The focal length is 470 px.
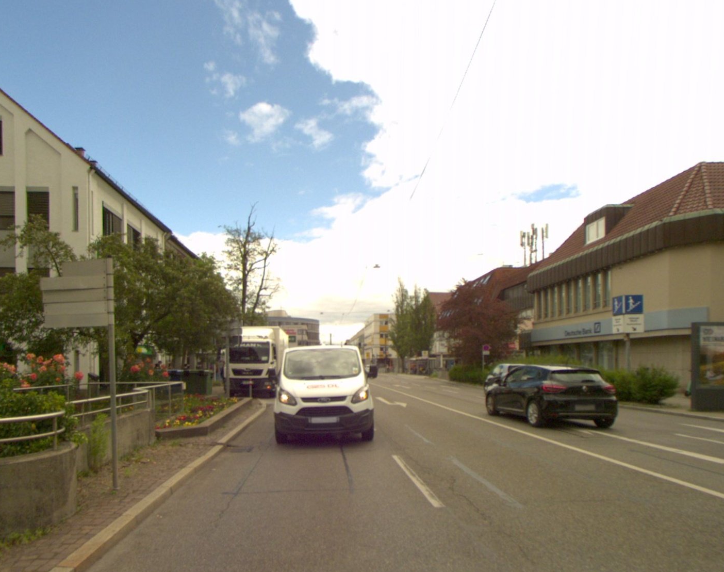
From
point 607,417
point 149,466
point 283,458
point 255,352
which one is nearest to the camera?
point 149,466

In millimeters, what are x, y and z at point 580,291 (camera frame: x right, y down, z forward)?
(13893, 591, 32322)

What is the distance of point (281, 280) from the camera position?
43.0 meters

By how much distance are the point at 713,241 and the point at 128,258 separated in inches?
946

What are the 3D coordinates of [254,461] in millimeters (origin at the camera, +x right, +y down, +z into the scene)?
(-1966, 3140, 7908)

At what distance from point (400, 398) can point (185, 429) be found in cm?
1239

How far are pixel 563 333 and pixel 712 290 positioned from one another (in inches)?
418

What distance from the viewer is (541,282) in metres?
35.9

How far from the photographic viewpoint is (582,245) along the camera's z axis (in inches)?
1323

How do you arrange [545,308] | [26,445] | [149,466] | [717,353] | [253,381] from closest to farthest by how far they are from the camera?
1. [26,445]
2. [149,466]
3. [717,353]
4. [253,381]
5. [545,308]

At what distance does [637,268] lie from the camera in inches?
1038

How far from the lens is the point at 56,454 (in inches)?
181

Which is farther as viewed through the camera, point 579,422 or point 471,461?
point 579,422

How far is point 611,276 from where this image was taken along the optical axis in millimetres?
29091

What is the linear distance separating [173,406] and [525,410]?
10.2m

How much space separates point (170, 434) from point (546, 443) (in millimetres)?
7593

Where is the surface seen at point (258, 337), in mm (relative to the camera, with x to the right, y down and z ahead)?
(-5099, 2477, 22151)

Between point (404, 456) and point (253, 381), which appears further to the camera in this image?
point (253, 381)

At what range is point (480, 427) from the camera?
450 inches

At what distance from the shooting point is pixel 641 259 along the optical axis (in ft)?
85.7

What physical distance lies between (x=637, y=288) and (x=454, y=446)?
2134 centimetres

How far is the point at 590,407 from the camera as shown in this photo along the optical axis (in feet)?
29.9

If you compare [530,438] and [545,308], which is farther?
[545,308]
